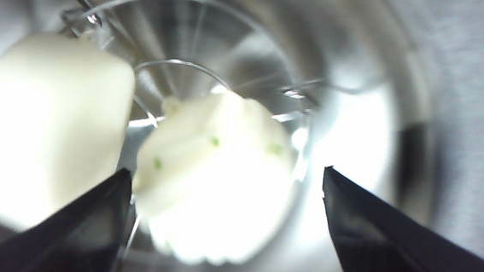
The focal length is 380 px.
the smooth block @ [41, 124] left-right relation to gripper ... Left.
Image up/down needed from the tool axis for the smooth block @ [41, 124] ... Up.
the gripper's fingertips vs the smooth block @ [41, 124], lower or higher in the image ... Lower.
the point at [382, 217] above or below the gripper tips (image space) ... Below.
